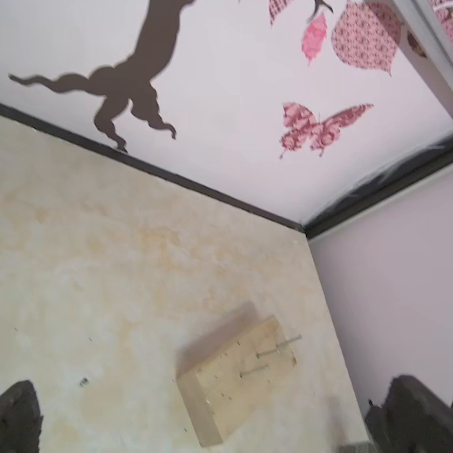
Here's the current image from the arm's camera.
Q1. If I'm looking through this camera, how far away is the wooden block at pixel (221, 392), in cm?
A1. 44.7 cm or so.

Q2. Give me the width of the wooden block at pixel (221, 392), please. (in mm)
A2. That'd be about 87 mm.

